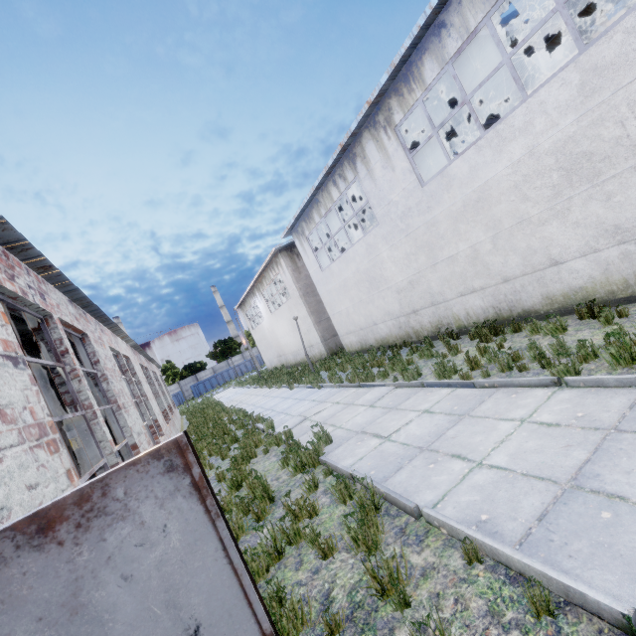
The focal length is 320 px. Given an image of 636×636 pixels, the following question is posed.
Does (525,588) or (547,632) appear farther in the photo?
(525,588)

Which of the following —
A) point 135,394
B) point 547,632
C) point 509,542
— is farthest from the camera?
point 135,394

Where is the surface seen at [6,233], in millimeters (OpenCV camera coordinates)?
(-3773, -1029, 3852)

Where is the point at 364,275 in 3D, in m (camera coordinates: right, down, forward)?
(2.06, -1.88, 14.18)

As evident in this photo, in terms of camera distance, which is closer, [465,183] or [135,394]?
[465,183]

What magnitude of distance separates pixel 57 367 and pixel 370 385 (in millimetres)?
7468

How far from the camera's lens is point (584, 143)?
6402 millimetres

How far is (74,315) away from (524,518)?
764 cm

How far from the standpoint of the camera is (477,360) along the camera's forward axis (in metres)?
7.12

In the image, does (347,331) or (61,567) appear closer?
(61,567)

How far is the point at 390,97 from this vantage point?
9703 mm

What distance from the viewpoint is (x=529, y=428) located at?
417 cm

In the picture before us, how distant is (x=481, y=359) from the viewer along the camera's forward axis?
7.65 metres

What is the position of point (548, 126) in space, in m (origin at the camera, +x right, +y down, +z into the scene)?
(4.91, -4.08, 6.79)

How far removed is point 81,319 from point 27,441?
16.2ft

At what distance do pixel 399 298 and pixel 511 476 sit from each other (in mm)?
9692

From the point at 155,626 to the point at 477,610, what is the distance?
2.56 meters

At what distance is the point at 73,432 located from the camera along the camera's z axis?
47344mm

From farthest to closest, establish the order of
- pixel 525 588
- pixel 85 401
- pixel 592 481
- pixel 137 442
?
pixel 137 442
pixel 85 401
pixel 592 481
pixel 525 588

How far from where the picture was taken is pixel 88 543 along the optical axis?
833mm

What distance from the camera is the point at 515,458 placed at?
3.74 metres

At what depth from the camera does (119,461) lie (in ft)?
16.0

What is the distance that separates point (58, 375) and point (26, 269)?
5.21 ft
